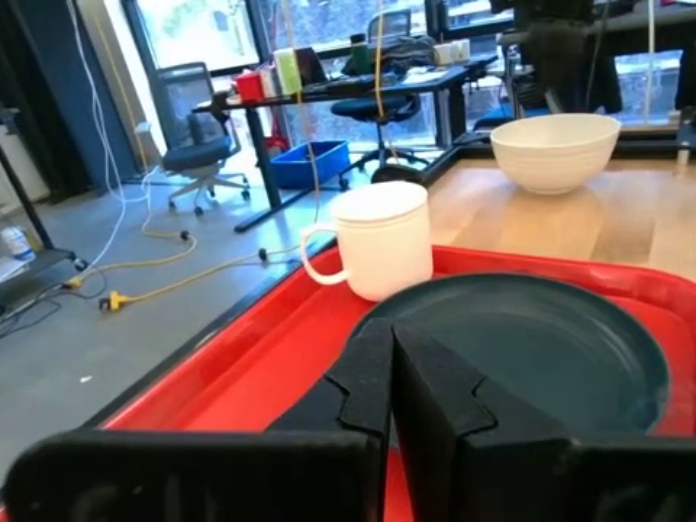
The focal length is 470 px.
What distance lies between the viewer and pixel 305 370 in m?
0.376

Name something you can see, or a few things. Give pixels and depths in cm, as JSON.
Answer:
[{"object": "plate", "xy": [528, 348], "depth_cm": 33.1}]

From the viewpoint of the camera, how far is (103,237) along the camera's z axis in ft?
11.435

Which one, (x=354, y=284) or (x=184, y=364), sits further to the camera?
(x=354, y=284)

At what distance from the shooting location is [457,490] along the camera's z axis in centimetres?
6.4

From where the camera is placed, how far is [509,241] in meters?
0.513

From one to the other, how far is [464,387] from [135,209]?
14.214 ft

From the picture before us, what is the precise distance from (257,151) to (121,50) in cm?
205.9

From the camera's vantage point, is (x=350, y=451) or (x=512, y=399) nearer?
(x=350, y=451)

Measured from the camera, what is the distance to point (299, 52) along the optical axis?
2471mm

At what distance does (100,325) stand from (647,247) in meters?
2.464

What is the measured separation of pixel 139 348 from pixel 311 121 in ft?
7.772

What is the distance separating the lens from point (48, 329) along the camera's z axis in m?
2.392

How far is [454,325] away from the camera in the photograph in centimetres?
36.5

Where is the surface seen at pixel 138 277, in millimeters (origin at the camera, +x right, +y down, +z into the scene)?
(-1245, 100, 2761)

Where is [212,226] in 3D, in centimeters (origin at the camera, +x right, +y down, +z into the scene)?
(-95.4, -23.8, 328.5)

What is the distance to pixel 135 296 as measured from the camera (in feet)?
8.367
